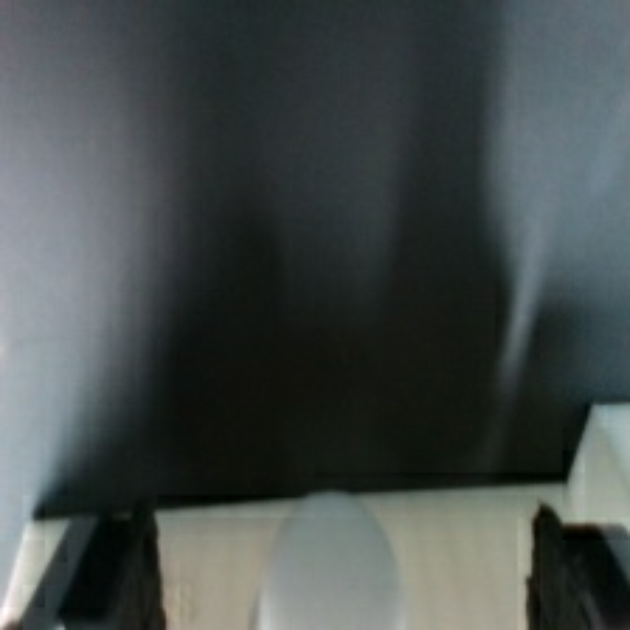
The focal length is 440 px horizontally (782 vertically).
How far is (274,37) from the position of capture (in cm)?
6.3

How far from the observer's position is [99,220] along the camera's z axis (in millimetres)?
70

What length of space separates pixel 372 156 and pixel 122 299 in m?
0.044

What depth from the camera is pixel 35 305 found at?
0.246 ft

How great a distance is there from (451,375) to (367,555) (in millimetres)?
35

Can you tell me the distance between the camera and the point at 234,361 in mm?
83

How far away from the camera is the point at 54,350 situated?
0.078 metres

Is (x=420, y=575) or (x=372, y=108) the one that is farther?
(x=420, y=575)

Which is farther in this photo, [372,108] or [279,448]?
[279,448]

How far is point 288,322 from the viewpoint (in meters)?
0.081

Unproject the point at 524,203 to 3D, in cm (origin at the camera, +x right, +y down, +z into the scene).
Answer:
(3.5, -1.0, 7.7)

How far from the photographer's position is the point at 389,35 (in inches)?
2.54

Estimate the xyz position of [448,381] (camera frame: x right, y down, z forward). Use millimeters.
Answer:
(26, 8, 90)

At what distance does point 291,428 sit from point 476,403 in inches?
1.53

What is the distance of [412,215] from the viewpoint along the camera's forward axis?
7.6 centimetres

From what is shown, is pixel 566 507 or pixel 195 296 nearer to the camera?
pixel 195 296

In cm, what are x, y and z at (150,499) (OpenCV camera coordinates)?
(-3.6, 2.3, 9.4)

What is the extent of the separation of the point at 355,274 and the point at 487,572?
4.7cm

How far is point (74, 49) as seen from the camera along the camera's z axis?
0.061 m

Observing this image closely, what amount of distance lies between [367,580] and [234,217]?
0.038 m

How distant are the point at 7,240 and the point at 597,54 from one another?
94 mm
